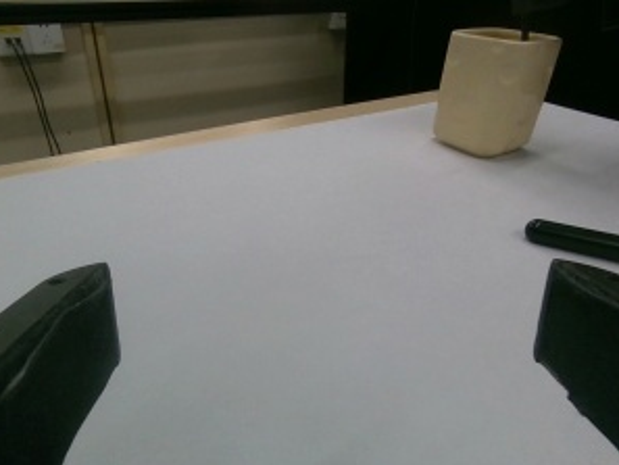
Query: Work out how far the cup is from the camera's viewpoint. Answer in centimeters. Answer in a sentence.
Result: The cup lies at roughly 40.2 cm from the camera.
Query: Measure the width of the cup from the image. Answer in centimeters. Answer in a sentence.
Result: Edge to edge, the cup spans 9.6 cm.
